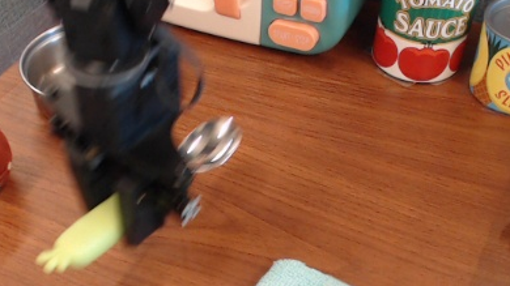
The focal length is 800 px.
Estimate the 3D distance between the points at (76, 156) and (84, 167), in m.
0.007
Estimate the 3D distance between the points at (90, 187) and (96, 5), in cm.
11.7
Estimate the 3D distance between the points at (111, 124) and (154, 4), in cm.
6.0
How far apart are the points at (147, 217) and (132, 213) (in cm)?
0.8
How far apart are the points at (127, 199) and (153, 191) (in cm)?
1.4
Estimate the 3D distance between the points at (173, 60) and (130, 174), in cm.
6.0
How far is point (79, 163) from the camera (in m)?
0.411
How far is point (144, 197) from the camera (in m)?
0.391
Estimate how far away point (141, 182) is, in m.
0.387
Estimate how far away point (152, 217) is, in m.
0.422
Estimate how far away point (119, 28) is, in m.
0.337
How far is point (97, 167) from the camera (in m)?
0.418
